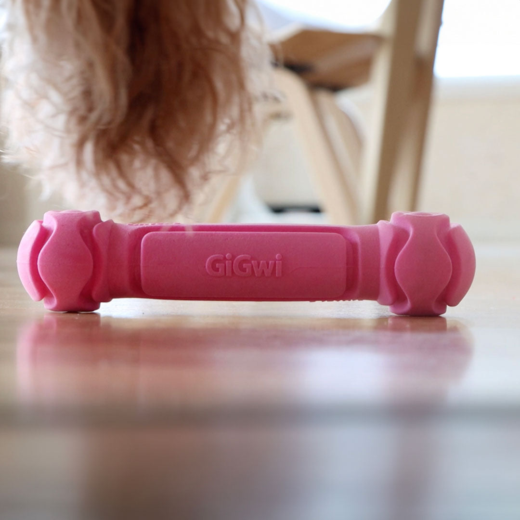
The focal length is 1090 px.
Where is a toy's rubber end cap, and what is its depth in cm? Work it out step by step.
Location: (431, 264)
Opposite edges: (430, 315), (433, 213)
Apparent size = √((433 − 430)² + (315 − 213)²) = 102 px
True size ≈ 4.2 cm
Depth = focal length × true size ÷ apparent size = 1090 × 4.2 ÷ 102 = 44.9 cm
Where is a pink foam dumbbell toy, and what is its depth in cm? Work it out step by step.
Location: (248, 260)
Opposite edges: (17, 260), (473, 264)
Apparent size = √((473 − 17)² + (264 − 260)²) = 456 px
True size ≈ 18.8 cm
Depth = focal length × true size ÷ apparent size = 1090 × 18.8 ÷ 456 = 44.9 cm
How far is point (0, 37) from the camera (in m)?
0.495
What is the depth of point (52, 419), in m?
0.300
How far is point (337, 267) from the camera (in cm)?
45.0
